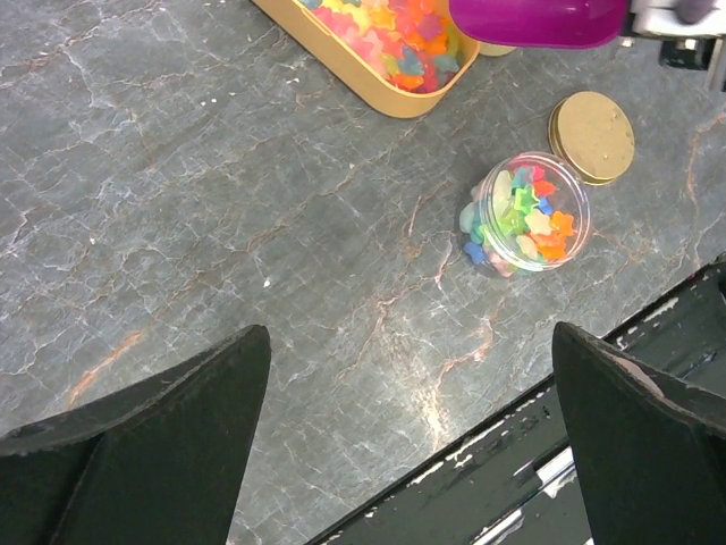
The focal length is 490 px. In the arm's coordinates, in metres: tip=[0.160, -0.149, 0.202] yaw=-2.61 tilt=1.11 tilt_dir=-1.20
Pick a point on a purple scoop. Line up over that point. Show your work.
Purple scoop: at (562, 22)
Where the gripper would land: (322, 356)
Error right in the picture: about 0.117 m
Error up in the picture: about 0.191 m
Picture right, in the arm's axes = (cos(yaw), sin(yaw)) = (cos(-2.61), sin(-2.61)) = (-0.862, -0.507)
Picture up, in the arm's axes = (-sin(yaw), cos(yaw)) = (0.507, -0.862)
Move = error right * picture right + error up * picture up = 0.117 * (-0.862, -0.507) + 0.191 * (0.507, -0.862) = (-0.004, -0.224) m
New position = tip + move = (0.160, -0.149) + (-0.004, -0.224) = (0.156, -0.373) m
Length of the move = sqrt((-0.004)^2 + (-0.224)^2) = 0.224 m
Lined up before the move (within 0.02 m)? 0.224 >= 0.02, so no
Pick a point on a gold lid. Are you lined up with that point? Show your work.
Gold lid: at (589, 127)
Where the gripper would land: (322, 356)
Error right in the picture: about 0.223 m
Error up in the picture: about 0.197 m
Picture right, in the arm's axes = (cos(yaw), sin(yaw)) = (cos(-2.61), sin(-2.61)) = (-0.862, -0.507)
Picture up, in the arm's axes = (-sin(yaw), cos(yaw)) = (0.507, -0.862)
Move = error right * picture right + error up * picture up = 0.223 * (-0.862, -0.507) + 0.197 * (0.507, -0.862) = (-0.092, -0.283) m
New position = tip + move = (0.160, -0.149) + (-0.092, -0.283) = (0.068, -0.432) m
Length of the move = sqrt((-0.092)^2 + (-0.283)^2) = 0.298 m
Lined up (within 0.02 m)? 0.298 >= 0.02, so no
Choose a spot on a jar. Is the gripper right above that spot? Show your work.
Jar: at (525, 215)
Where the gripper would land: (322, 356)
Error right in the picture: about 0.129 m
Error up in the picture: about 0.096 m
Picture right, in the arm's axes = (cos(yaw), sin(yaw)) = (cos(-2.61), sin(-2.61)) = (-0.862, -0.507)
Picture up, in the arm's axes = (-sin(yaw), cos(yaw)) = (0.507, -0.862)
Move = error right * picture right + error up * picture up = 0.129 * (-0.862, -0.507) + 0.096 * (0.507, -0.862) = (-0.063, -0.148) m
New position = tip + move = (0.160, -0.149) + (-0.063, -0.148) = (0.097, -0.297) m
Length of the move = sqrt((-0.063)^2 + (-0.148)^2) = 0.161 m
Lined up (within 0.02 m)? 0.161 >= 0.02, so no
